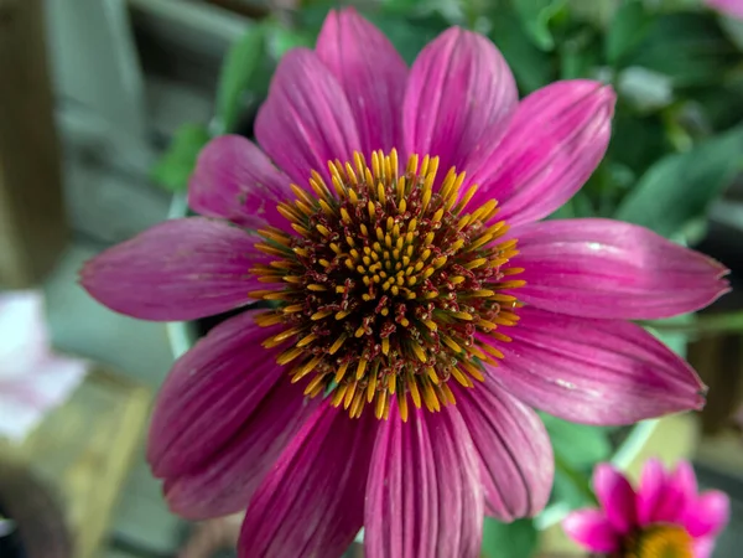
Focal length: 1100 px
I want to know how far the spiky center cone at (388, 284) is from the camera. -> ~5.8 inches.
I'd like the distance from the camera to pixel (560, 351). -> ~5.7 inches.
How far apart are the spiky center cone at (388, 284) and the pink petal at (612, 270) in real space, point to point? -> ~1.2 inches.
How far away from the viewer does pixel (367, 175) sit? -> ~5.9 inches.
